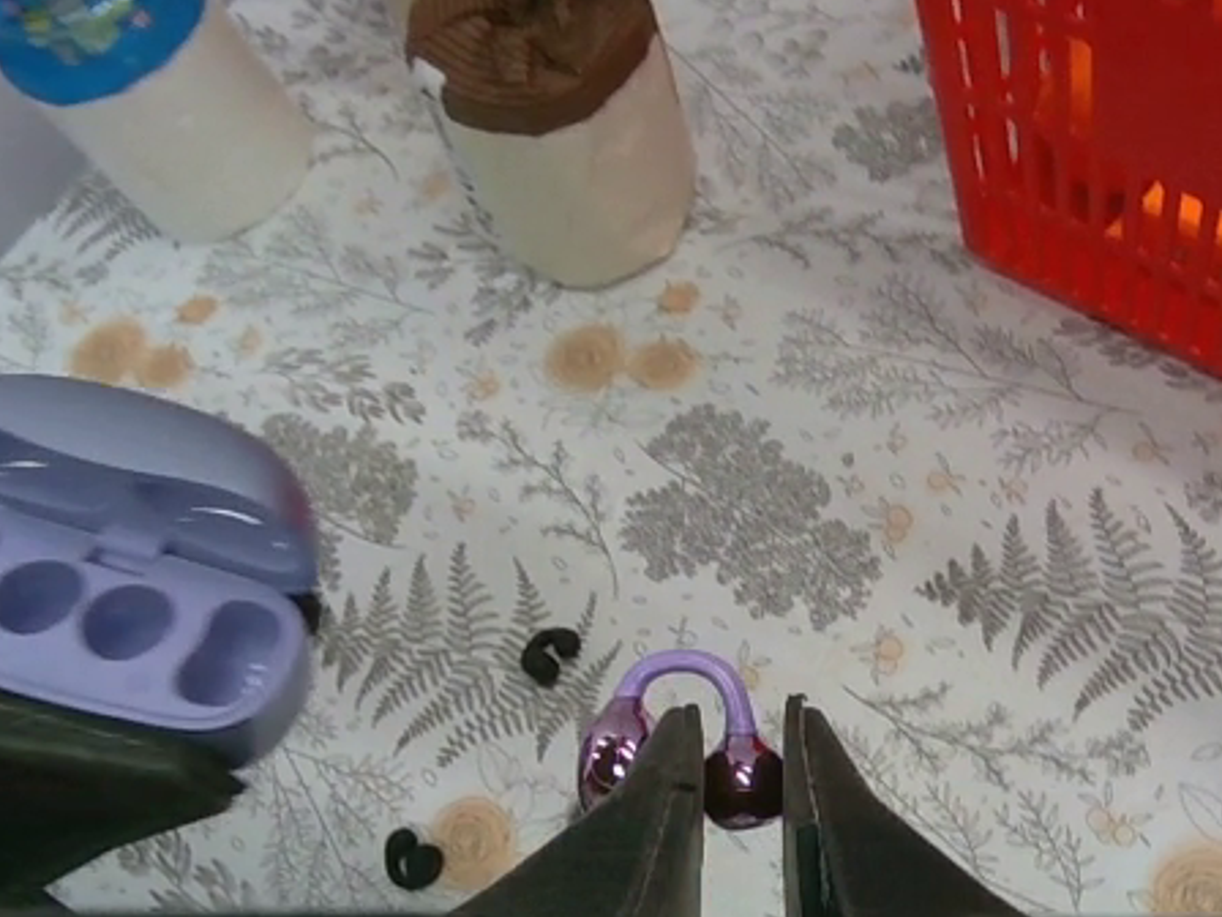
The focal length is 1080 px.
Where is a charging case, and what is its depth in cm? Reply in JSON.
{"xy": [135, 549], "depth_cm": 16.6}
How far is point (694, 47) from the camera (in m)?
0.598
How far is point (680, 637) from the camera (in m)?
0.464
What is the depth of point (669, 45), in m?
0.602
